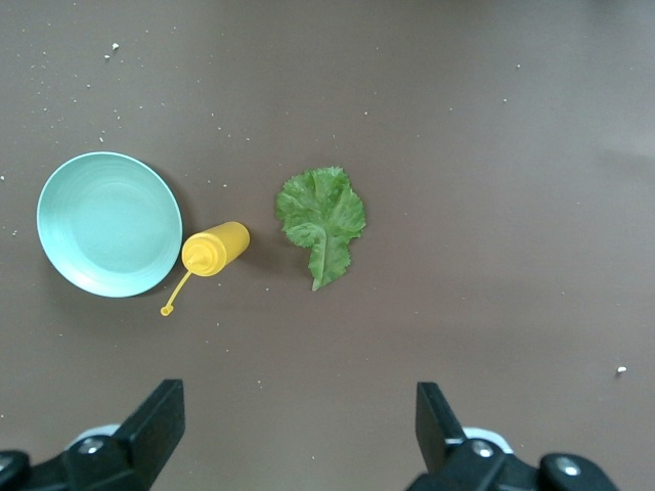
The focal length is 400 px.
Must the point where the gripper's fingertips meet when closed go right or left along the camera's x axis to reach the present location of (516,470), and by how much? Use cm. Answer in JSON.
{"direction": "right", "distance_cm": 5.9}

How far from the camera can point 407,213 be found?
0.553m

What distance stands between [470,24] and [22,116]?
0.612 metres

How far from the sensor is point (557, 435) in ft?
1.996

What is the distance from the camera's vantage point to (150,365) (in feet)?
1.953

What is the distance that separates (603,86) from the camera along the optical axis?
1.713 feet

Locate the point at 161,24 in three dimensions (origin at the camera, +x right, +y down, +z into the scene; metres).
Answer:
(-0.221, -0.292, 0.513)

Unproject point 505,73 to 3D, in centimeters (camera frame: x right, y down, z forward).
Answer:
(23.2, -23.1, 52.1)

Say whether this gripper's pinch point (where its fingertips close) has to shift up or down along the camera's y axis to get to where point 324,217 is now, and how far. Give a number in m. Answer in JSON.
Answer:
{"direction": "up", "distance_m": 0.101}

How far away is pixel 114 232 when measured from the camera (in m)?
0.556

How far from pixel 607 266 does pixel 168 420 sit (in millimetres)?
625

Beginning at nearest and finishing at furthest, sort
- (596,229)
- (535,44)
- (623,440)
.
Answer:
(535,44)
(596,229)
(623,440)

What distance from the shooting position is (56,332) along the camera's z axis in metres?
0.587

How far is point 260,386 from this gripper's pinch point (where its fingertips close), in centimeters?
47.1

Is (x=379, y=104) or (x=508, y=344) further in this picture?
(x=508, y=344)

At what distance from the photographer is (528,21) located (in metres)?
0.510

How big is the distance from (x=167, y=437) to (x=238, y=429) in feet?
1.745

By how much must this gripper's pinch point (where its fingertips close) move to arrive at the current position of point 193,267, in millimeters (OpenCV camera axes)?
(-131, -39, 248)

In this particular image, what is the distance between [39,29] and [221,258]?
41.1 centimetres

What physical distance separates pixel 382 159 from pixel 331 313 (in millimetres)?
231

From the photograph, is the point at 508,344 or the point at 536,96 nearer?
the point at 536,96

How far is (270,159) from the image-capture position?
0.542 metres

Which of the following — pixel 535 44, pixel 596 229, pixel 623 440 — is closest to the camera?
pixel 535 44

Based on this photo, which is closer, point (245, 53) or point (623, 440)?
point (245, 53)

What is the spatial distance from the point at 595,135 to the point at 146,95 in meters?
0.608

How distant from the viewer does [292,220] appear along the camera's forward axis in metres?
0.546

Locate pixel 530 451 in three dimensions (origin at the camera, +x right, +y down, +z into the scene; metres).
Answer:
(0.314, 0.320, 0.614)
